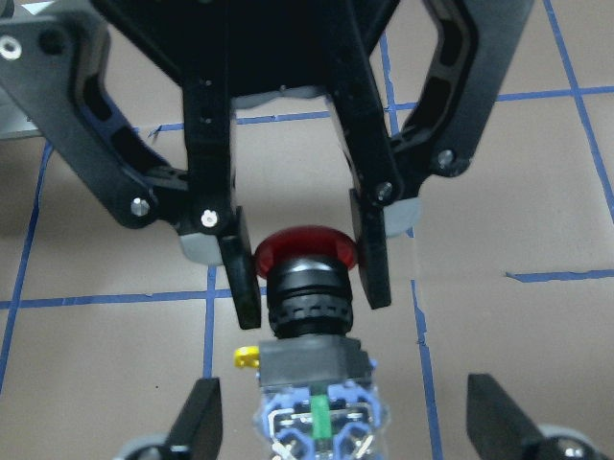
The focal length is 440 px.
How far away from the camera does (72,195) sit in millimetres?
592

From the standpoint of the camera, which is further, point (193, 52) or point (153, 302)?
point (153, 302)

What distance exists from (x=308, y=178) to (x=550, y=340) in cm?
32.9

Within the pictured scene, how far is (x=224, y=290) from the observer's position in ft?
1.709

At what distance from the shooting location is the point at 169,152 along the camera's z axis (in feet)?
1.973

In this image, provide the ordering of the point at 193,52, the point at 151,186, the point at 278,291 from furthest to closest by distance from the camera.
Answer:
the point at 278,291 → the point at 151,186 → the point at 193,52

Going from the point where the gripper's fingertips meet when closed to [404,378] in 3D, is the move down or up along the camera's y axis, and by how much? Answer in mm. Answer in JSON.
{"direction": "down", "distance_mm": 99}

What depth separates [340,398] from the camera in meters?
0.135

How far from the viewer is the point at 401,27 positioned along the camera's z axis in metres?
0.641

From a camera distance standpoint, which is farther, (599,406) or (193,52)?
(599,406)

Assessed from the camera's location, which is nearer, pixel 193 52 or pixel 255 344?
pixel 193 52

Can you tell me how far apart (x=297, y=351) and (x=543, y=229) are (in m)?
0.459

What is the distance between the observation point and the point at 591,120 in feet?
1.821

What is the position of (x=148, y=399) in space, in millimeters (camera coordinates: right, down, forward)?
(-180, 189, 485)

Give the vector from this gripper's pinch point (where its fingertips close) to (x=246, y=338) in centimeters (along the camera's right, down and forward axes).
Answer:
(-8.5, 6.6, 33.8)

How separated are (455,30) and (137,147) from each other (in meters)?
0.098

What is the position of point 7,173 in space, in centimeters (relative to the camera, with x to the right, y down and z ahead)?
(-42.6, -7.4, 61.5)

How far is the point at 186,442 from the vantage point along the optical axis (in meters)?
0.107

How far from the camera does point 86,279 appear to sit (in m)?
0.545

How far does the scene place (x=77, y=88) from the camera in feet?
0.374

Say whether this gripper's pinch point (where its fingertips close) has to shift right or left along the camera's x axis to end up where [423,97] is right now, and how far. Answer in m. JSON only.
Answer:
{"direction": "right", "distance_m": 0.024}

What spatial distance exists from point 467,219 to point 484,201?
3.2cm

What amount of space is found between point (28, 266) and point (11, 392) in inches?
5.94

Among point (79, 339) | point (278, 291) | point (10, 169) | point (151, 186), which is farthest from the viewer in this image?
point (10, 169)

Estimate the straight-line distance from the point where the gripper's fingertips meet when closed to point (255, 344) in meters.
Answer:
0.350

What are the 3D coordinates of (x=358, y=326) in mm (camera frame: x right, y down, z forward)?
(51, 110, 491)

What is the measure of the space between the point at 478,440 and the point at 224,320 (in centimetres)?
42.3
